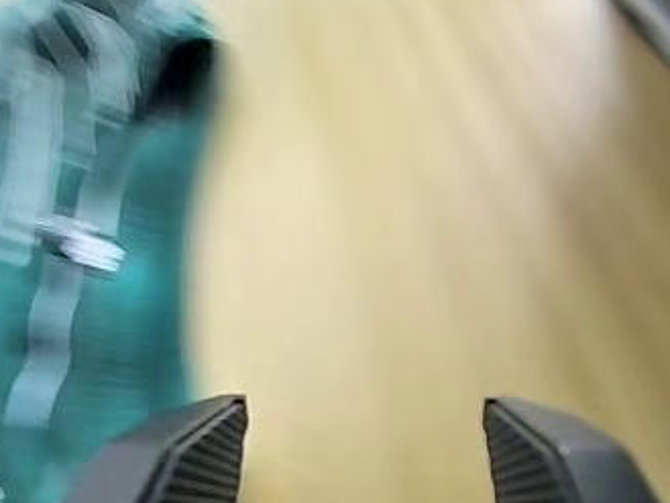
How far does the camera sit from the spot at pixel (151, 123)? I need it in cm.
I'd estimate 24.8 cm.
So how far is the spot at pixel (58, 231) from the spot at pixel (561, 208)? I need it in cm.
Looks like 16.3 cm.
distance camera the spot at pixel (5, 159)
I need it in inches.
Roughly 10.1 in from the viewpoint.
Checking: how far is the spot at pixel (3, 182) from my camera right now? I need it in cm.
The depth is 24.5 cm.
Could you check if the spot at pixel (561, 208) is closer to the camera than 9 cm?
no
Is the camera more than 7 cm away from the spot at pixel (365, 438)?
yes
